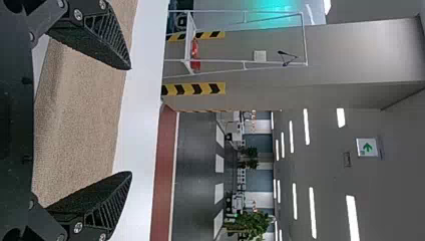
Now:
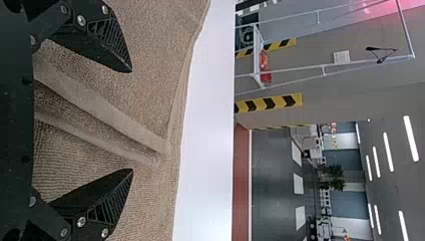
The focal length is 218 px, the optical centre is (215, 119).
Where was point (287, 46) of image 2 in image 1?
[216, 38]
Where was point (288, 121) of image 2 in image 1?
[212, 106]
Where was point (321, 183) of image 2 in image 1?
[239, 163]
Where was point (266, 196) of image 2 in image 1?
[189, 174]
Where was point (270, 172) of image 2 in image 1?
[194, 152]
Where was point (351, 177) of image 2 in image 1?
[263, 157]
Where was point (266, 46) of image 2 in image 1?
[198, 34]
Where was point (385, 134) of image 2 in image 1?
[290, 122]
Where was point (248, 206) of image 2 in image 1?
[171, 183]
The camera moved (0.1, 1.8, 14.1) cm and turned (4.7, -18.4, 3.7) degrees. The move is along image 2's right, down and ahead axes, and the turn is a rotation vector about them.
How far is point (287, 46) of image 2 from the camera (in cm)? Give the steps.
Same point in image 1: (216, 38)
Lens distortion: small
With the camera's turn undone = (216, 38) rotated by (-4.7, 18.4, -3.7) degrees = (283, 52)
Disparity in y = 52 - 46 = 6 px, too small to triangulate
Depth: about 219.3 cm
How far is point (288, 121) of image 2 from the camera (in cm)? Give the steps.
Same point in image 1: (212, 106)
Lens distortion: small
With the camera's turn undone = (212, 106) rotated by (-4.7, 18.4, -3.7) degrees = (284, 122)
Disparity in x = 284 - 288 = -4 px, too small to triangulate
Depth: about 248.0 cm
